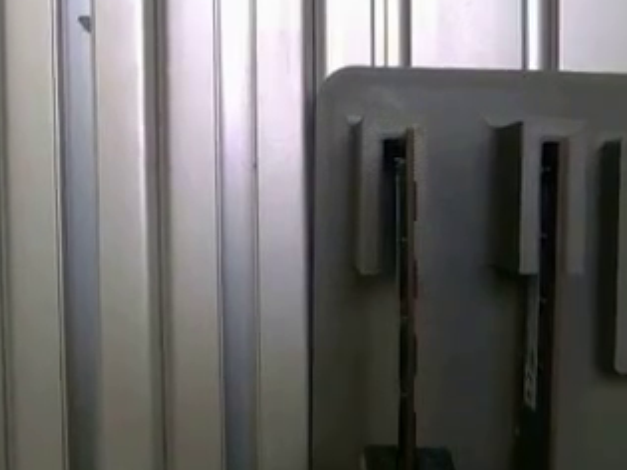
(1) distance camera the point at 339,315
Measure in meters.
Solution: 0.196
(2) Estimate the distance between the camera and the point at 235,323. Measure in meters.
Solution: 0.200
(3) How far off is the point at 375,218 from whoever took this picture, in meters?
Solution: 0.186
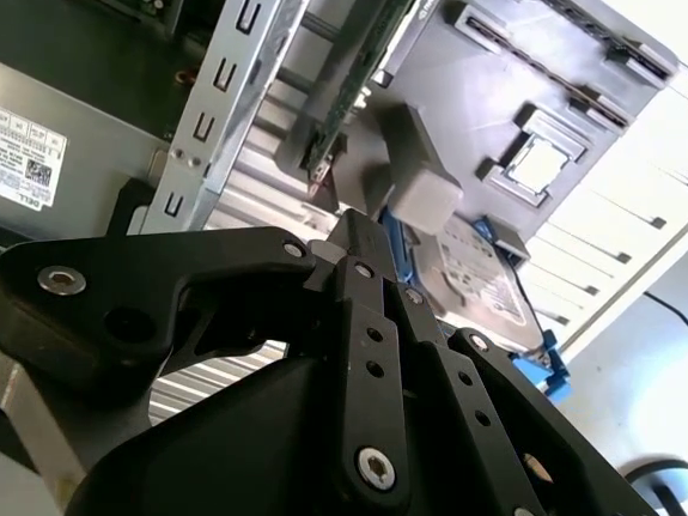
(4) distance camera the point at 639,248
Measure in meters.
Solution: 0.409
(5) Estimate the distance between the camera and the point at 629,405. Measure in meters.
Solution: 1.705
(6) How far off is the point at 427,96 from whoever took this picture, in meters?
Solution: 0.334
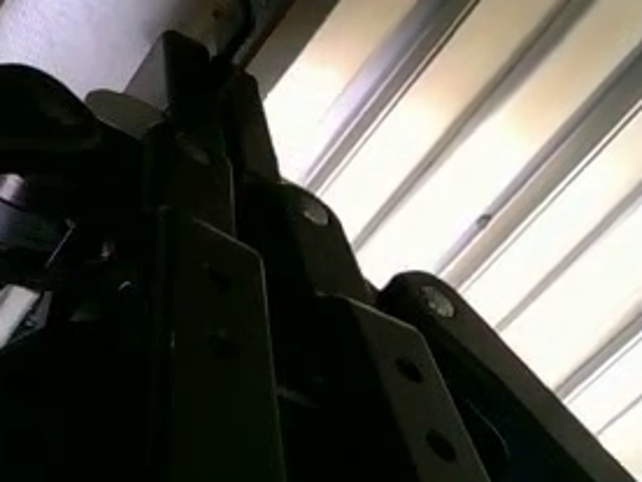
(7) distance camera the point at 401,369
Measure in meters.
Solution: 0.093
(8) Estimate the distance between the camera and the point at 168,178. Measure in meters.
Solution: 0.108
(9) How far off is the point at 445,96 from whoever took this picture, in meters?
Solution: 0.179
